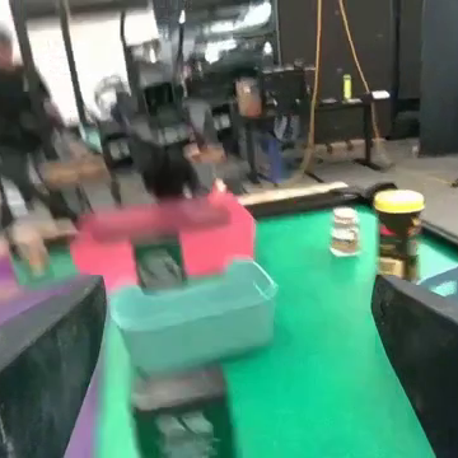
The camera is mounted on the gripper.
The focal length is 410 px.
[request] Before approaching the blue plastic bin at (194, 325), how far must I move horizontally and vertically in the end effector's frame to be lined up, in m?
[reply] 0.03 metres left; 0.15 metres down
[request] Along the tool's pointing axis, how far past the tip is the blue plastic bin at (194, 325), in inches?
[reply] Approx. 9 inches
